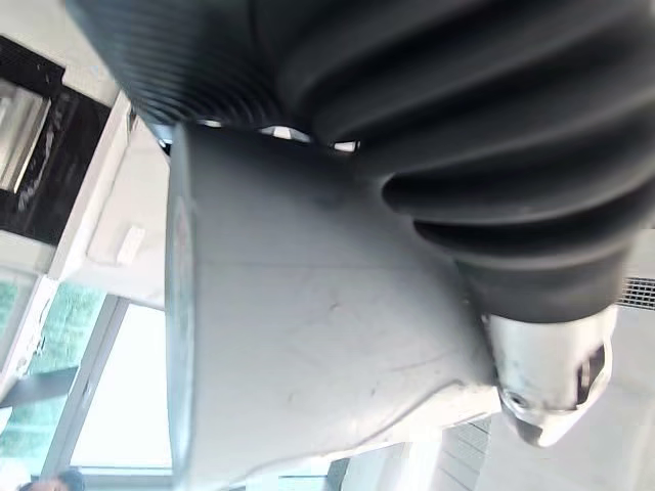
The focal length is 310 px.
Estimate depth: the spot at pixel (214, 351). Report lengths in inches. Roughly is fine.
About 2 inches
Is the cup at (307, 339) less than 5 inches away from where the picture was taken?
Yep
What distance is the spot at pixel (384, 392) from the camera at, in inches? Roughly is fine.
About 3 inches
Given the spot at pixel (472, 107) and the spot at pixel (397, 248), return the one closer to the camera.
The spot at pixel (472, 107)
